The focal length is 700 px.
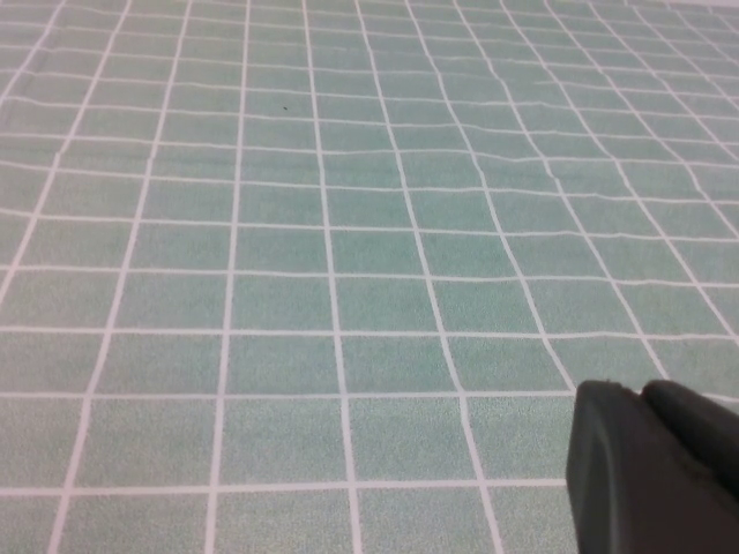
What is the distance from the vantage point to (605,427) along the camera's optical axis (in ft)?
0.314

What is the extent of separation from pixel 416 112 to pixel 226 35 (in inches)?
6.77

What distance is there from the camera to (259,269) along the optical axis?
0.334 meters

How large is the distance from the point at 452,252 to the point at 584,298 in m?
0.069

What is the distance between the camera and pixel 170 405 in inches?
10.49

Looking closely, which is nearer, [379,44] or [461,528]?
[461,528]

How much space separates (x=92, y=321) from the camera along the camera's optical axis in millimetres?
296

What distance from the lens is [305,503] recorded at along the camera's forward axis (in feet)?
0.793

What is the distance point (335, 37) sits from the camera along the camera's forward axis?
56.4 centimetres

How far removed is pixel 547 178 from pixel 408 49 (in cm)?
19.9

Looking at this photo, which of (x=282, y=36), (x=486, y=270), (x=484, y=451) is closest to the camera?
(x=484, y=451)

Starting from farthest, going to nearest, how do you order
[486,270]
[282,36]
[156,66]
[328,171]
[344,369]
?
[282,36]
[156,66]
[328,171]
[486,270]
[344,369]

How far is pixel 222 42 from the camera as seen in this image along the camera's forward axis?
0.532 meters

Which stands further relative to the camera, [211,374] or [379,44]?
[379,44]

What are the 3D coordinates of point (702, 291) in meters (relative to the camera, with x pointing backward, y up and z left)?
(-0.361, 0.001, -0.172)

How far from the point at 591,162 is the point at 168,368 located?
305 mm

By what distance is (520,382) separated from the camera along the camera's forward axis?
296mm

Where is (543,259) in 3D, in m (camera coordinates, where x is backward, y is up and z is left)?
(-0.367, 0.018, -0.092)

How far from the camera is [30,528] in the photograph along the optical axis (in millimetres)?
223

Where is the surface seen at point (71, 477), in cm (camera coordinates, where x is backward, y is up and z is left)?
(-23.9, -6.3, 10.0)

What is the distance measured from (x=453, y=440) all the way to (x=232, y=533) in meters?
0.089

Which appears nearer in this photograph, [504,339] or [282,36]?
[504,339]

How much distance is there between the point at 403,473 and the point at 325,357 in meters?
0.063
